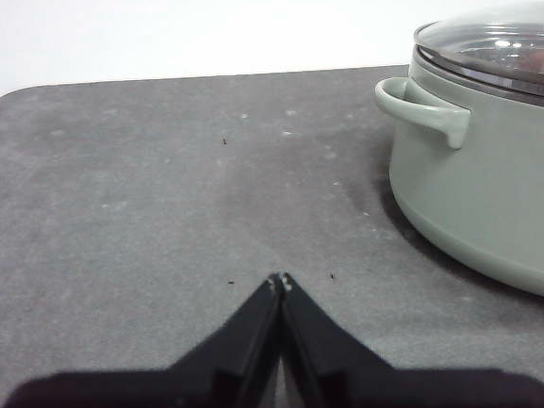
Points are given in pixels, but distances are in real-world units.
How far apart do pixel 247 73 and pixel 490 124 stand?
58.3 centimetres

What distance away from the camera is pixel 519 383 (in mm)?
54

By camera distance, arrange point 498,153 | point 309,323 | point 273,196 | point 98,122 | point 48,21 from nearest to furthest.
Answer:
point 309,323 → point 498,153 → point 273,196 → point 98,122 → point 48,21

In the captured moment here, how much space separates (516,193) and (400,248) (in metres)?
0.11

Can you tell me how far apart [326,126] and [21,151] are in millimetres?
368

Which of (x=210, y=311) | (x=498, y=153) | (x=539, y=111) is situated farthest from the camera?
(x=210, y=311)

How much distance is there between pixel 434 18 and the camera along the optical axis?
0.76m

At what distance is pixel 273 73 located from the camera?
0.76m

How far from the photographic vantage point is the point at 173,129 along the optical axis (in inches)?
21.82

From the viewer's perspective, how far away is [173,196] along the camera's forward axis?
16.28 inches

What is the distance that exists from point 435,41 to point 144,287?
11.09 inches

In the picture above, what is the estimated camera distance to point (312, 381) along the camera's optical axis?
0.08 meters

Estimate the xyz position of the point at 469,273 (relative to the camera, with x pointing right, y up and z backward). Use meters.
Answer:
(0.143, -0.051, -0.309)

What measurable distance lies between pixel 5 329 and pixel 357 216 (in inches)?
10.81

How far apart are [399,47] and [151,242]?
0.63 meters

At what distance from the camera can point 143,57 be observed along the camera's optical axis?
730 millimetres

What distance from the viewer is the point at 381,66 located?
30.29 inches

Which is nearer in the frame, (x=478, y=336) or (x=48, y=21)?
(x=478, y=336)

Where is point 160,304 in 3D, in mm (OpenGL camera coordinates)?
(-76, -69, -294)

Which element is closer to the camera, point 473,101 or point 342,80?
point 473,101

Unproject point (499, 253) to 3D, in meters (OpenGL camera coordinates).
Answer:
(0.143, -0.031, -0.268)

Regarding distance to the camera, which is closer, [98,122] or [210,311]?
[210,311]

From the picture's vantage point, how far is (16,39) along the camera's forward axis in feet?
2.26
